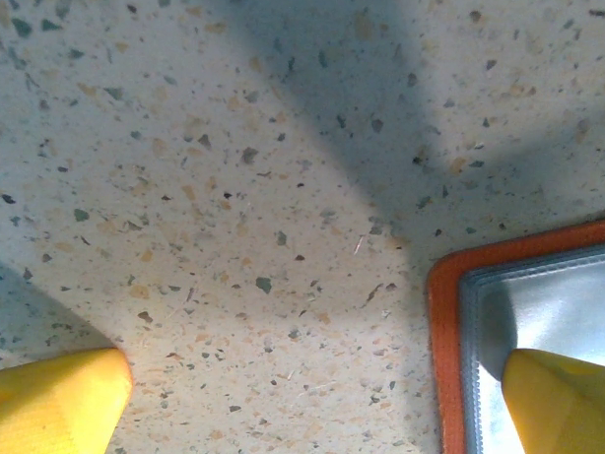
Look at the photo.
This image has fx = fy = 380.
Looking at this photo, is the point at (472, 429) farther from the camera than the point at (272, 145)? Format: JSON
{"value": true}
Not the pixel distance, the real one: how far is the point at (198, 88) from the point at (272, 145)? Measure in mm. Format: JSON
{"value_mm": 16}
The point at (118, 313) is how far from the point at (53, 444)? Measure in mm. Format: JSON
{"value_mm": 26}
Depth to the point at (464, 177), please. Measure in mm. Format: JSON
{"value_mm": 76}
Guess how far the point at (198, 88) is from the lens. Measure in mm. Format: JSON
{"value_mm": 66}
